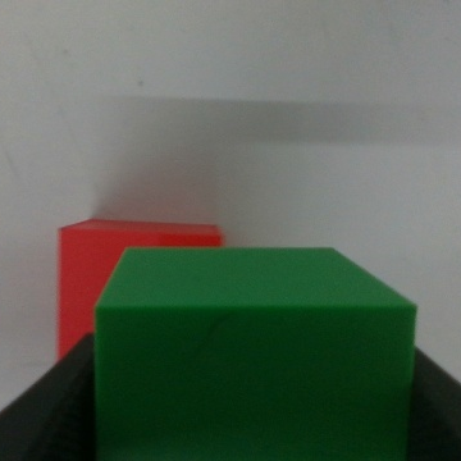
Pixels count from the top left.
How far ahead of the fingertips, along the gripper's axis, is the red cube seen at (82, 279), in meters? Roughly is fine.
0.08 m
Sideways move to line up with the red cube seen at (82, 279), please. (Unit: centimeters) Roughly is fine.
left: 5 cm
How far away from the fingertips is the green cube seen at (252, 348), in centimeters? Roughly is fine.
3 cm
